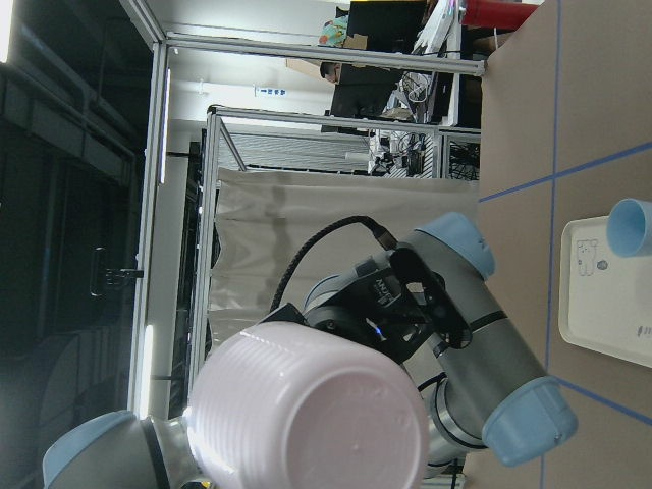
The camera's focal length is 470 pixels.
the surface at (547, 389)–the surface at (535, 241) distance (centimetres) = 70.7
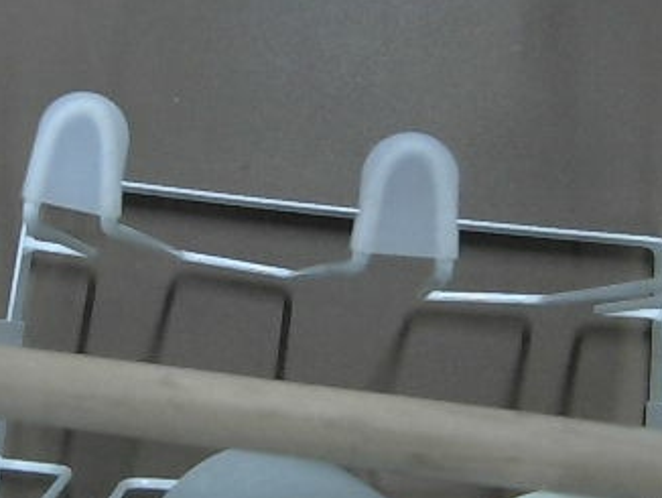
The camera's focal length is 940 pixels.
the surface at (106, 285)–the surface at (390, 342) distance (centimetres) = 10.5
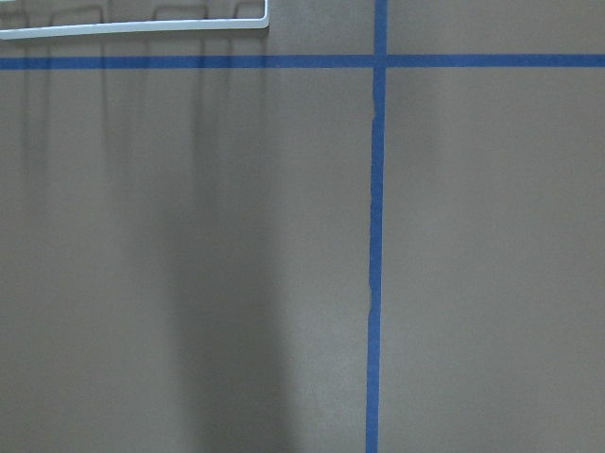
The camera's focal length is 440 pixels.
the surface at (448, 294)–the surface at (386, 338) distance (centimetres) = 6.1
